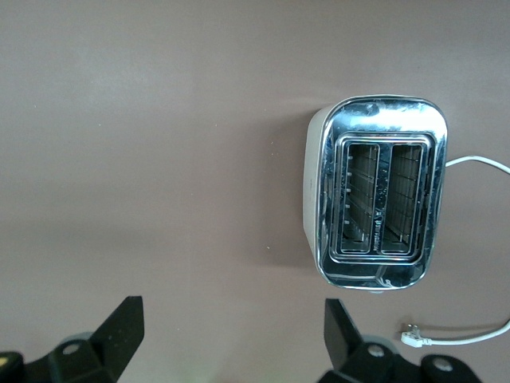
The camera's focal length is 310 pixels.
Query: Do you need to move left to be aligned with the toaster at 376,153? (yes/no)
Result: no
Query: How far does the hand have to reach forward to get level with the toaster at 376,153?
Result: 22 centimetres
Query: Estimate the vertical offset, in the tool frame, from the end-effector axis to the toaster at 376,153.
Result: 8 centimetres up
